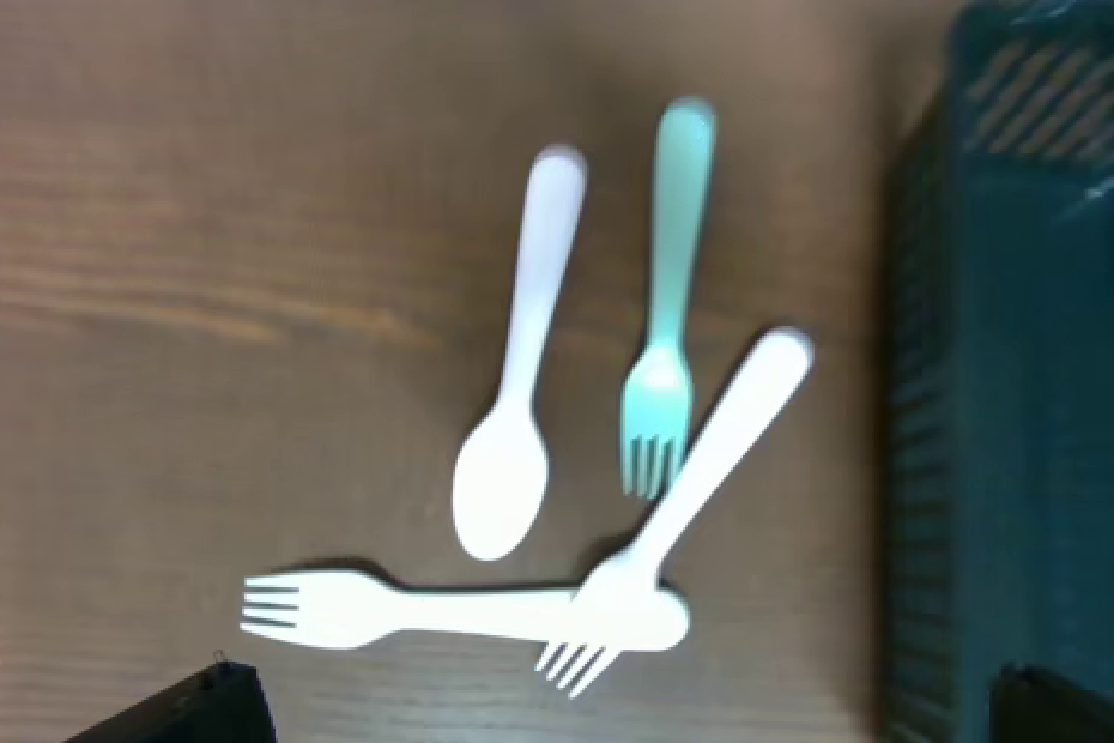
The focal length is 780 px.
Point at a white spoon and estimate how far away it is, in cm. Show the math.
Location: (501, 463)
Edges: (486, 560), (555, 147)
Apparent size = √((555 − 486)² + (560 − 147)²) = 419 px
Physical size ≈ 16.4 cm
Depth = focal length × physical size / apparent size = 780 × 16.4 / 419 = 30.5 cm
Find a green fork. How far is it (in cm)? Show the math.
Location: (655, 396)
Edges: (648, 497), (683, 99)
Apparent size = √((683 − 648)² + (497 − 99)²) = 400 px
Physical size ≈ 16.1 cm
Depth = focal length × physical size / apparent size = 780 × 16.1 / 400 = 31.4 cm
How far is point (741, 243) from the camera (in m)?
0.313
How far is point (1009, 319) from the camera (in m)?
0.314
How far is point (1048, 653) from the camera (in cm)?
29.6
